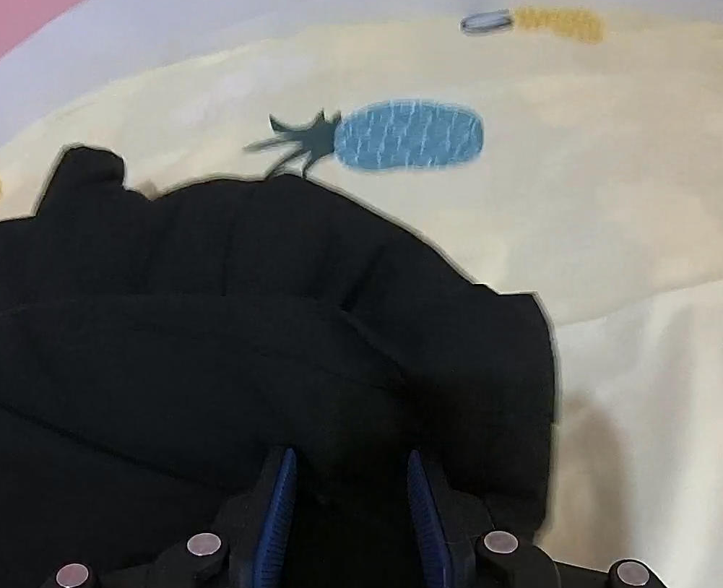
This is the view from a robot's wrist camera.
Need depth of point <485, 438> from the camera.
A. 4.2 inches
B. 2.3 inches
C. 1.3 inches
A

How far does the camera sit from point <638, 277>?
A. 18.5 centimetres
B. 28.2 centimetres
A

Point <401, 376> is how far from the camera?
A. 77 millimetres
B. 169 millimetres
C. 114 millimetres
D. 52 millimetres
C

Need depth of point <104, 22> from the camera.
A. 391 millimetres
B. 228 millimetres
A

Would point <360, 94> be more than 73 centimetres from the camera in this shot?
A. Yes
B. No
B

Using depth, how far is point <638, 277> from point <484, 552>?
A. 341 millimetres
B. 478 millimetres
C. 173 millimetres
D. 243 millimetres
C

